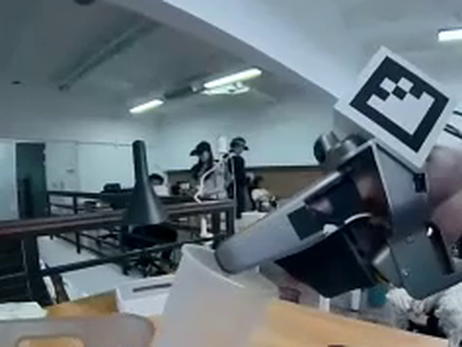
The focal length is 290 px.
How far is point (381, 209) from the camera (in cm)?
16.5
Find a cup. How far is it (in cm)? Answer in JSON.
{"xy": [213, 312], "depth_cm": 17.9}
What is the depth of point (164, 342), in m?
0.195
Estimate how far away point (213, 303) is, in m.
0.178
